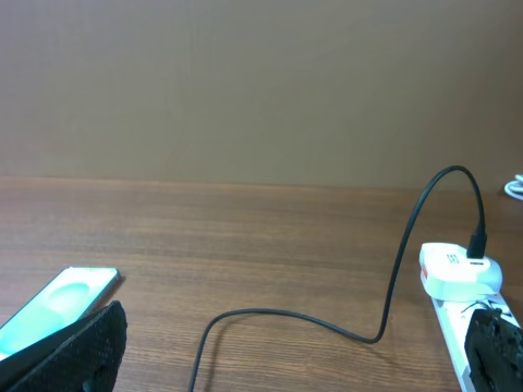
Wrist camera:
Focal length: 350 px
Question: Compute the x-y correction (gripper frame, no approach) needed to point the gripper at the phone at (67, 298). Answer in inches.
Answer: 9.4 inches left, 7.0 inches down

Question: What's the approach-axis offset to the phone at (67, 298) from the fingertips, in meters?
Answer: 0.211 meters

